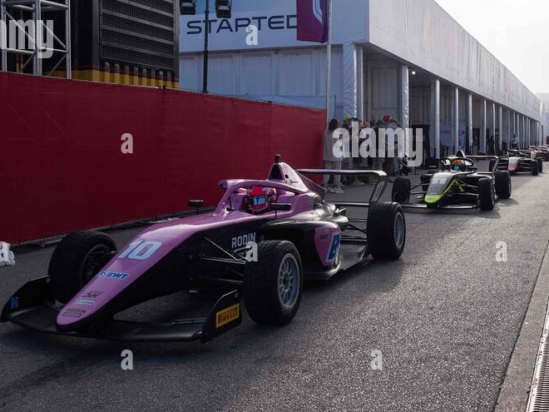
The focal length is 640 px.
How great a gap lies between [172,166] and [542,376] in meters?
8.46

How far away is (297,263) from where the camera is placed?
15.9ft

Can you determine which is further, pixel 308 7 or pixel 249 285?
pixel 308 7

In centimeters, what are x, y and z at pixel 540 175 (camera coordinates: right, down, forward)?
(1051, -120, 2396)

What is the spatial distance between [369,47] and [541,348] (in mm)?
21214

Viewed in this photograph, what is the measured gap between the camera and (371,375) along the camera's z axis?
3.51m

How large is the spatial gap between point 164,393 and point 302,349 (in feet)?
3.05

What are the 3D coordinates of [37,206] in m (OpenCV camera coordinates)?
(-2.92, 0.00, 8.62)

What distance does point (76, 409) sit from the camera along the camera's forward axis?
332cm

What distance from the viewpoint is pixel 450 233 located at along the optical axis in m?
8.79

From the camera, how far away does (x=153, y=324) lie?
4.12 metres

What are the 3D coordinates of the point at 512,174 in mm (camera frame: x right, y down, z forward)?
(9156, -1204, 23422)

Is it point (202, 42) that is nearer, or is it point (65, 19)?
point (65, 19)

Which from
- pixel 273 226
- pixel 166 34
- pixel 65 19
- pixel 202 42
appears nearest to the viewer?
pixel 273 226

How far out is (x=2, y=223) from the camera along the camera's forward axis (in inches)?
321

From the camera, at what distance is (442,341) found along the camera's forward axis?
403 cm

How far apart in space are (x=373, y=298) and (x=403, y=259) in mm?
1793

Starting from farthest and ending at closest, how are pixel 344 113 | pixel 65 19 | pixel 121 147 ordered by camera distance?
pixel 344 113, pixel 65 19, pixel 121 147

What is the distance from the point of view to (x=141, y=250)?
4.45 metres

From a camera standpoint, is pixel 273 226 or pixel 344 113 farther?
pixel 344 113

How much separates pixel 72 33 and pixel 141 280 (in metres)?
10.9

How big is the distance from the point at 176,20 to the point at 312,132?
14.5 ft

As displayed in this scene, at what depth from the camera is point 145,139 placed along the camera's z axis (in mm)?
10470
